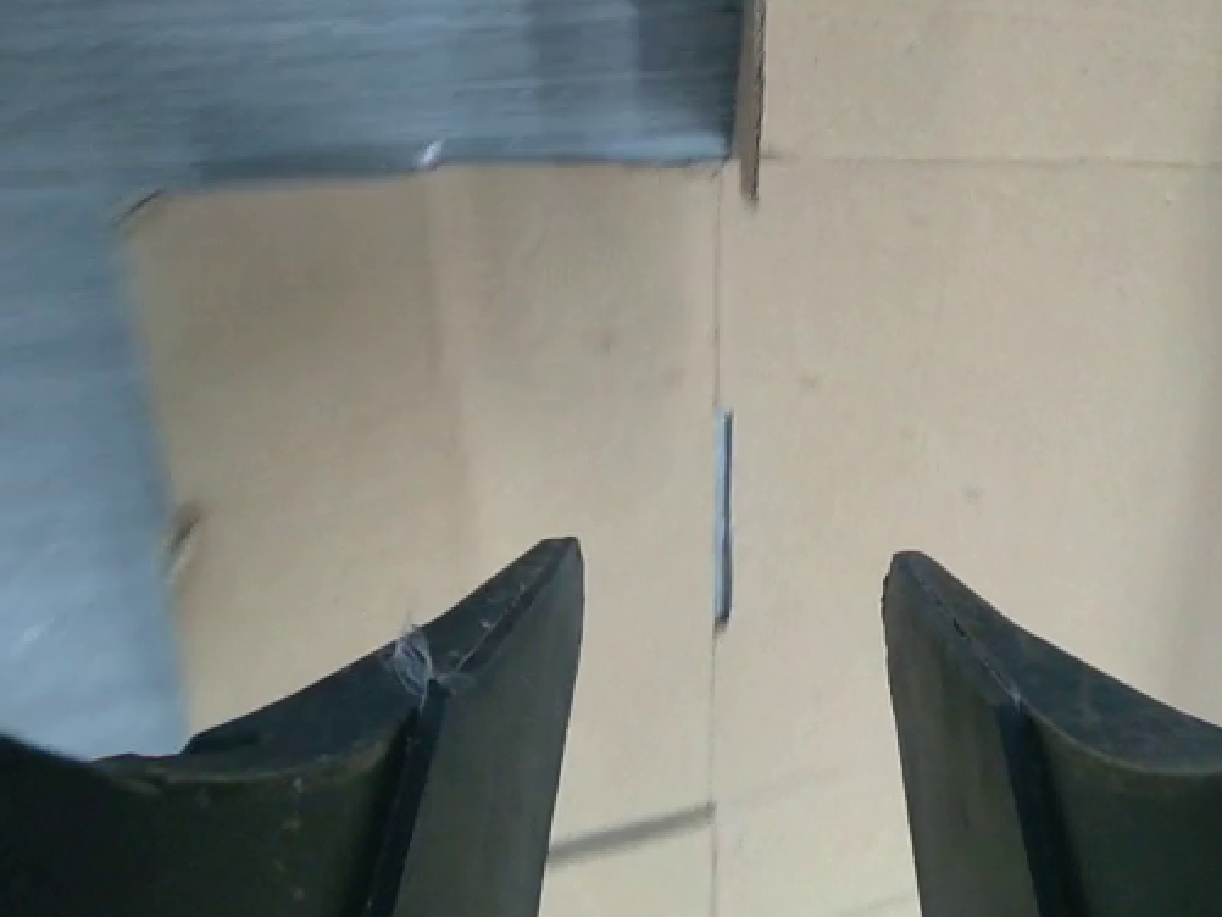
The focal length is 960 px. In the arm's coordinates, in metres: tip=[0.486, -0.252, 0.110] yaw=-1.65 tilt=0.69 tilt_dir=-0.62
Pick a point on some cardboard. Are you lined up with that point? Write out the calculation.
Cardboard: at (1054, 342)
Where the gripper would land if lowered straight down: (584, 418)
Gap right in the picture ≈ 0.136 m
Gap up in the picture ≈ 0.009 m
Picture right, in the arm's axes = (cos(yaw), sin(yaw)) = (cos(-1.65), sin(-1.65)) = (-0.079, -0.997)
Picture up, in the arm's axes = (-sin(yaw), cos(yaw)) = (0.997, -0.079)
Move = gap right × picture right + gap up × picture up = 0.136 × (-0.079, -0.997) + 0.009 × (0.997, -0.079) = (-0.002, -0.136) m
New position = tip + move = (0.486, -0.252) + (-0.002, -0.136) = (0.484, -0.388) m
Length of the move = √((-0.002)² + (-0.136)²) = 0.136 m
Lined up (within 0.02 m)? 0.136 ≥ 0.02, so no
